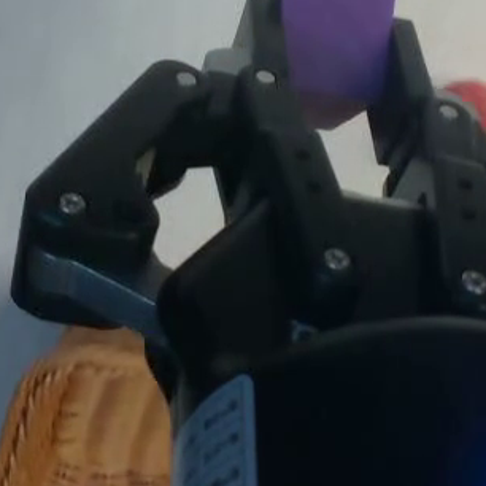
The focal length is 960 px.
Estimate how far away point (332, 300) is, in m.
0.136
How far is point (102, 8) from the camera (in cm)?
40.9
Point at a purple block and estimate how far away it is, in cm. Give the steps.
Location: (332, 30)
Edges: (282, 21), (388, 36)
Size in the image = √((388 − 282)² + (36 − 21)²) = 107 px
Actual size ≈ 2.5 cm
Distance = focal length × actual size / size in the image = 960 × 2.5 / 107 = 22.4 cm
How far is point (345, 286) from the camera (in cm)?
13.5
